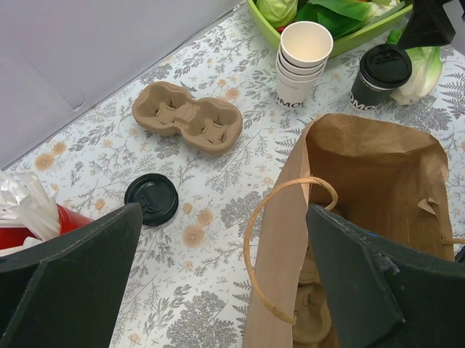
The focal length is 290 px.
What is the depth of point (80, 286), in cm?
8.9
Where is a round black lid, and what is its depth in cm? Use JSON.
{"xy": [386, 64], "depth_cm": 50.4}
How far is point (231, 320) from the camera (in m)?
0.48
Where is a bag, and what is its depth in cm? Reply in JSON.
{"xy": [385, 168], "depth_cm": 30.3}
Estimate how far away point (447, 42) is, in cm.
38.0
